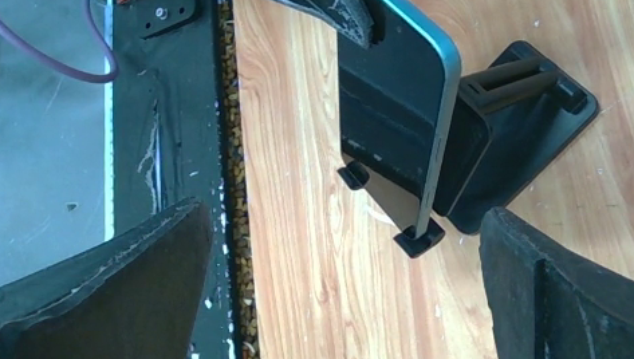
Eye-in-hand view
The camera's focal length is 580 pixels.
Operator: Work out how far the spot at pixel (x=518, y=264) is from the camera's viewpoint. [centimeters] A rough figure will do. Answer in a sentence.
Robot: The distance from the camera to the spot at pixel (x=518, y=264) is 11 cm.
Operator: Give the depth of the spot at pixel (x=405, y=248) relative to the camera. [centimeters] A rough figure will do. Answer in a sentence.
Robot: The depth of the spot at pixel (x=405, y=248) is 31 cm.
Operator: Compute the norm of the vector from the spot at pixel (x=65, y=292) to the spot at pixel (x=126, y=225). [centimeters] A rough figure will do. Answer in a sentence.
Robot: The vector from the spot at pixel (x=65, y=292) to the spot at pixel (x=126, y=225) has a length of 43 cm.
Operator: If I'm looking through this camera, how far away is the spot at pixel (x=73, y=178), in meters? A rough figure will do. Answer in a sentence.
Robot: From the viewpoint of this photo, the spot at pixel (x=73, y=178) is 0.56 m away.
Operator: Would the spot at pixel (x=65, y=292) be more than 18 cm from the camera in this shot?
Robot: no
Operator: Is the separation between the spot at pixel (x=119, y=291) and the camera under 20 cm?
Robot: yes
